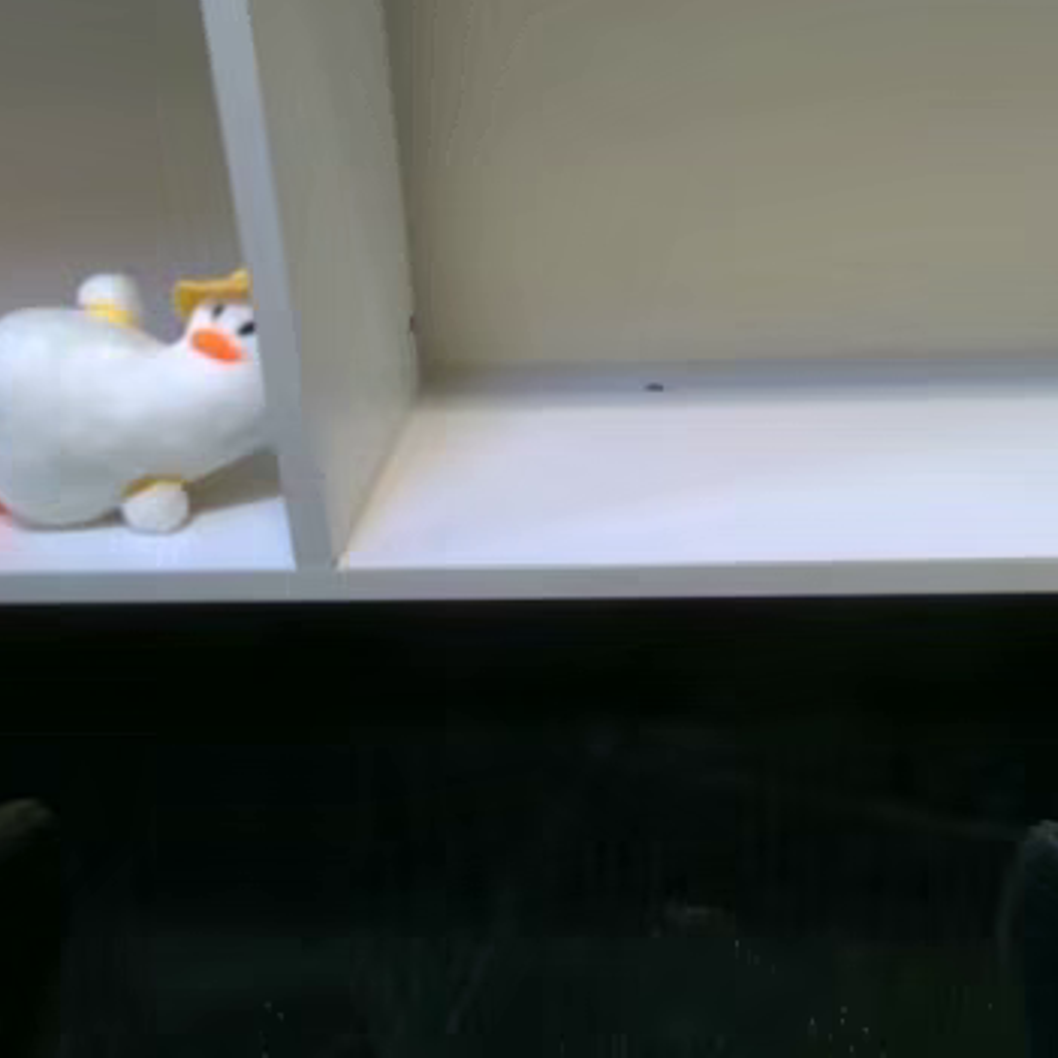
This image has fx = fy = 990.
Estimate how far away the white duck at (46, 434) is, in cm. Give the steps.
Real span ~ 7.4 cm
Edges: (45, 309), (47, 526)
Apparent span = sqrt((47 - 45)**2 + (526 - 309)**2) = 217 px
Depth = focal length * real span / apparent span = 990 * 7.4 / 217 = 33.8 cm
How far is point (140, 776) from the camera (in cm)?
36.0
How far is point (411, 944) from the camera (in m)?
0.29
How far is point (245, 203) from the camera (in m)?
0.27
